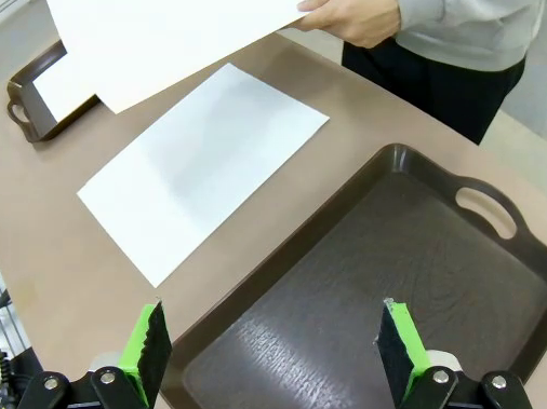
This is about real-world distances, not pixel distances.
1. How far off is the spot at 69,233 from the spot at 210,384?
~0.290 metres.
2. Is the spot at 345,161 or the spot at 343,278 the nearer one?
The spot at 343,278.
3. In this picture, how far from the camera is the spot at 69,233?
~0.493 metres.
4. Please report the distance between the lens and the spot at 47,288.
~0.456 metres.
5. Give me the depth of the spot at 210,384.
~0.367 metres.
